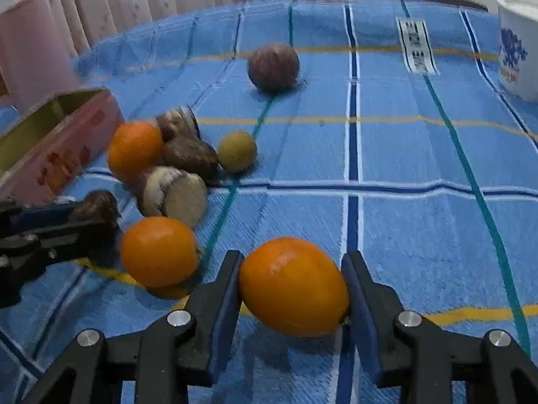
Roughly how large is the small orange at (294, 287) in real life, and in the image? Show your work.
Physical span ≈ 3.9 cm
Edge pixels: (248, 253), (341, 323)
Span in pixels = sqrt((341 - 248)^2 + (323 - 253)^2) = 116 px
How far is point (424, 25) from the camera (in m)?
0.32
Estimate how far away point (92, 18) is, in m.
0.85
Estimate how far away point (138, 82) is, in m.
0.40
